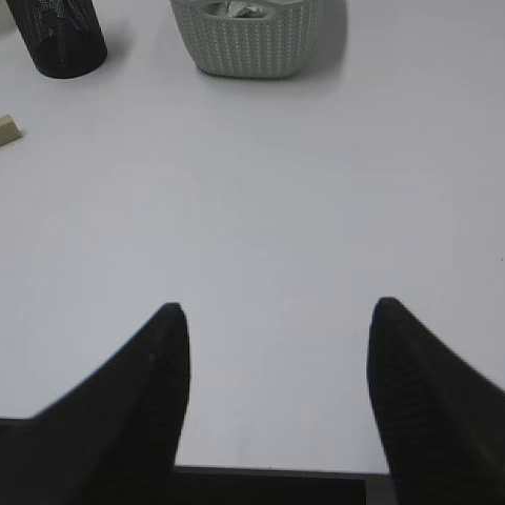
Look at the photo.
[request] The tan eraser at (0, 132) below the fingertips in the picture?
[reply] no
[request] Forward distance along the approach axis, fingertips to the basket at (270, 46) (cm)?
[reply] 42.2 centimetres
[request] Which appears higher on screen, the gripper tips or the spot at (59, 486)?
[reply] the gripper tips
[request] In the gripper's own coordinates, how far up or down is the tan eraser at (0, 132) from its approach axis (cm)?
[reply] down: 3.8 centimetres
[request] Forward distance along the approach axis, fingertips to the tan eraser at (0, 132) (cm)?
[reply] 37.3 centimetres
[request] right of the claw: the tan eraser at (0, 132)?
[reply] no
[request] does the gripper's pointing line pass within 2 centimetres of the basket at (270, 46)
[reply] no
